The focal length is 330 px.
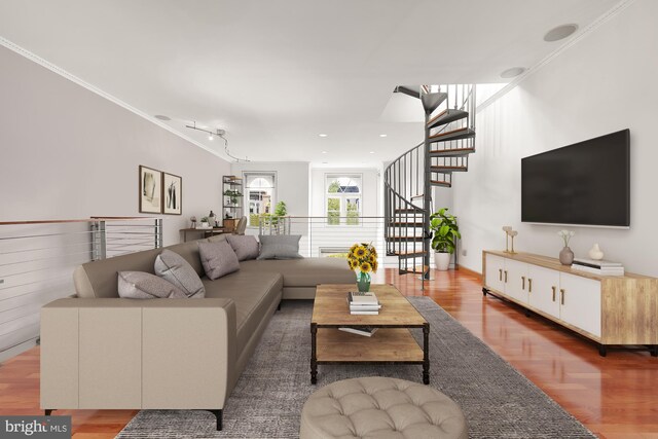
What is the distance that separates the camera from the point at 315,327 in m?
2.07

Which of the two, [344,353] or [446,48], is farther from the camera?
[446,48]

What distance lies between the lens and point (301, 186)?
970 centimetres

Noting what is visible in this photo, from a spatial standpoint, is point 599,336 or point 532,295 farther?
point 532,295

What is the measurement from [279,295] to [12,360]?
2.16 m

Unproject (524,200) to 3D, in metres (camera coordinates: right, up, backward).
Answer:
(2.46, 0.23, -4.12)

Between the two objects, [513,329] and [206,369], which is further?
[513,329]

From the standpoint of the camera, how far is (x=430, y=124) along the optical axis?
5.20 m

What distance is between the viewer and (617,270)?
2617 mm

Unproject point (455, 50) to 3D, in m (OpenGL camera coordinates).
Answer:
(1.26, 1.67, -3.25)

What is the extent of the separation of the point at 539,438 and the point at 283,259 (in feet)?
10.9

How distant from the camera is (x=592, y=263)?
274 centimetres

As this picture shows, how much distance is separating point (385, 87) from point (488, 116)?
2.11 metres

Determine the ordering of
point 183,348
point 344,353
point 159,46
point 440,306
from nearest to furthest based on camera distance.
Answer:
1. point 183,348
2. point 344,353
3. point 159,46
4. point 440,306

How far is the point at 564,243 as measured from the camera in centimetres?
334

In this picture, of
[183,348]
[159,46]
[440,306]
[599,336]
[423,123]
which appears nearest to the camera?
[183,348]

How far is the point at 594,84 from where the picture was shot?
123 inches

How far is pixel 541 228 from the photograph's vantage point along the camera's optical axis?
395cm

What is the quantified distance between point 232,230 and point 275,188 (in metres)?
2.38

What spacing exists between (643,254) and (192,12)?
4083mm

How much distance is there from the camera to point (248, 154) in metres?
8.58

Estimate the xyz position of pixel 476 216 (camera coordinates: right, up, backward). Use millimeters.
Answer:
(2585, 54, -5762)

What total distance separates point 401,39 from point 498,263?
2.87m
